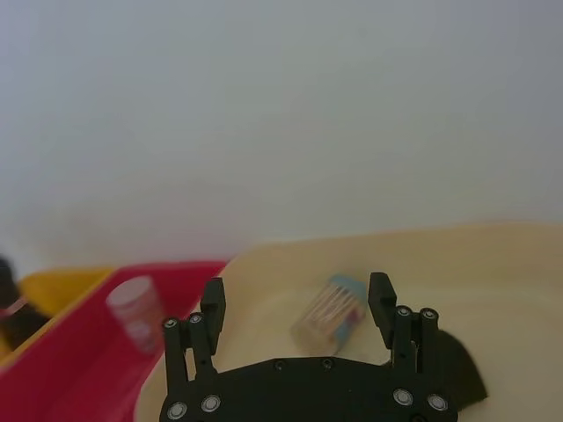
estimated depth of point column 71, row 254: 538mm.
distance camera to point column 214, row 250: 464mm.
d(point column 530, row 221, point column 71, row 254): 608mm.
depth to point column 422, row 134: 319mm.
